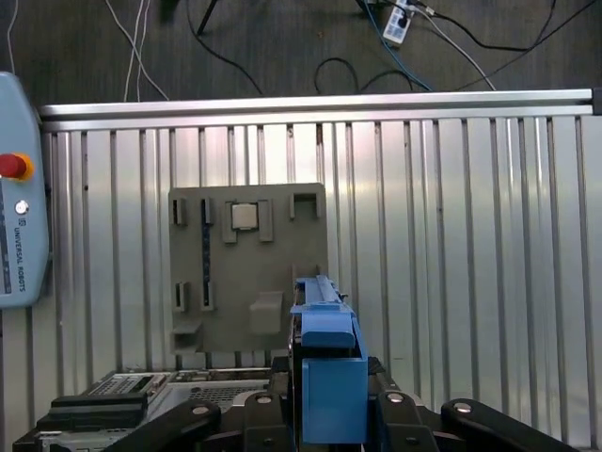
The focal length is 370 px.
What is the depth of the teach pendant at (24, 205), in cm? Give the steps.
Real size ≈ 26.7 cm
Opposite edges: (24, 94), (24, 306)
Size in the image = 306 - 94 = 212 px
Distance from the camera = focal length · real size / size in the image = 370 · 26.7 / 212 = 46.6 cm
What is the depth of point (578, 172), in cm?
51.4
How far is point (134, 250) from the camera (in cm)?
50.1
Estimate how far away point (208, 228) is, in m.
0.489
